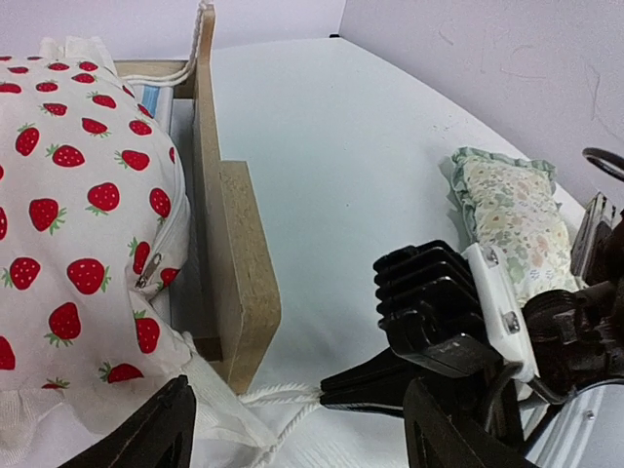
How far would I have to move to get from the spot at [326, 119] to the floral pillow located at [507, 223] in a straight line? Tell me briefly.
Looks like 11.2 inches.

How far would I have to move to get from the spot at [508, 414] to the spot at [273, 129] in a straight line? Tell me briefly.
Looks like 15.6 inches.

How far would I have to move to get from the spot at [430, 293] to the spot at [244, 451] in a straight line? Tell me briefly.
Looks like 6.7 inches.

How far would I have to move to get from the spot at [532, 421] to the spot at [433, 181] in a straight line? Tell me briefly.
Looks like 12.0 inches.

Along the viewing direction, how far away is the floral pillow located at [507, 223]? Answer in a sentence.
It's about 11.3 inches away.

